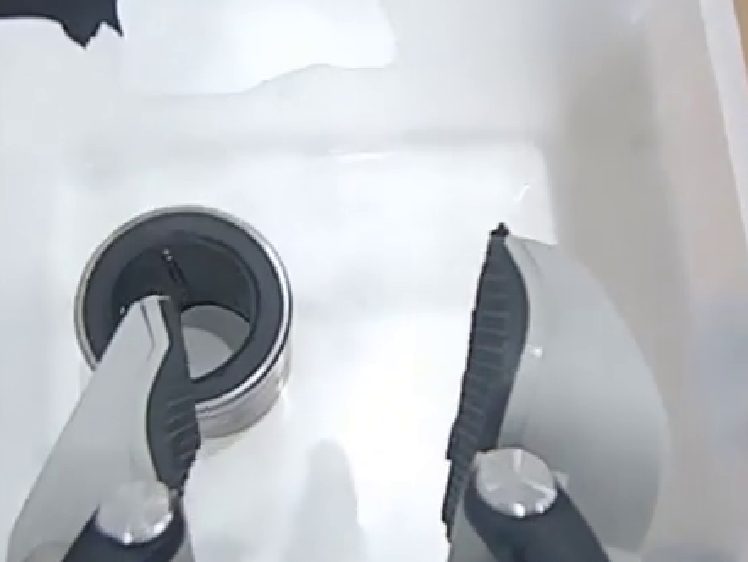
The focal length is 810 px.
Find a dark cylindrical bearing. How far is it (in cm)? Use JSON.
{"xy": [200, 259], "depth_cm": 20.1}
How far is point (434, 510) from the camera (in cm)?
25.0
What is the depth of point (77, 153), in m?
0.27
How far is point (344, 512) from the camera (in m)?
0.25
